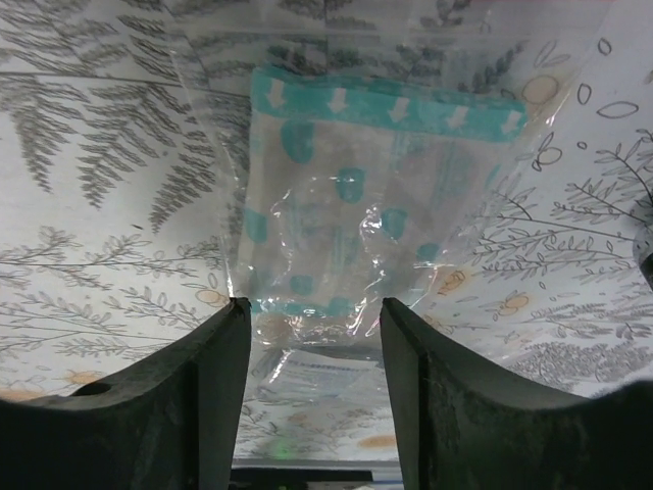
Query: When you look at this picture and think about how far things are from the camera, which would you say is nearer, the point at (42, 431) or the point at (362, 273)? Use a full sentence.
Result: Depth-wise, of the point at (42, 431) and the point at (362, 273), the nearer is the point at (42, 431).
Query: Say how far the point at (42, 431) is from the point at (354, 218). Round it. Use a full sentence.
Result: The distance from the point at (42, 431) to the point at (354, 218) is 4 in.
Query: Does the gap between the lens and the point at (354, 218) exceed 4 in? Write 1 for yes and 0 for no.
Result: 1
Query: Of the point at (295, 284) and the point at (180, 133), which has the smaller depth? Use a full sentence.
Result: Out of the point at (295, 284) and the point at (180, 133), closest to the camera is the point at (180, 133).
